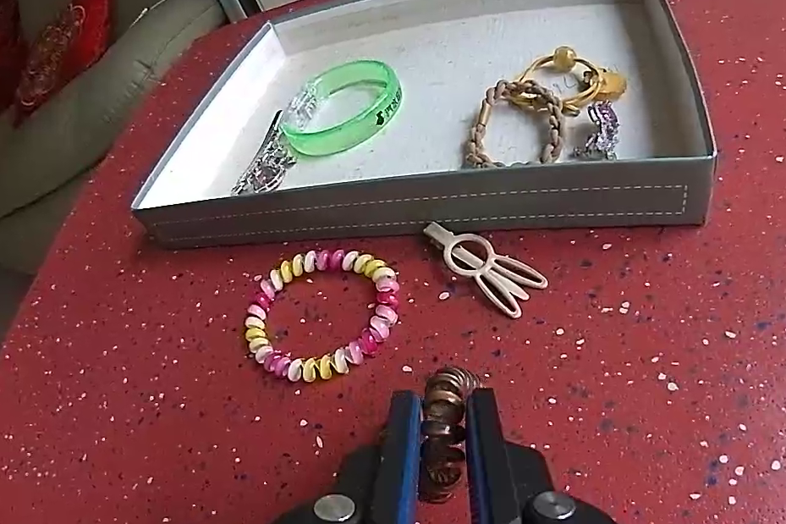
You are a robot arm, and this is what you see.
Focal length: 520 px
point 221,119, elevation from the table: 0.018 m.
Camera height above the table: 0.165 m.
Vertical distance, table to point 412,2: 0.022 m.
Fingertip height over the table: 0.045 m.
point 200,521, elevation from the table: 0.000 m.
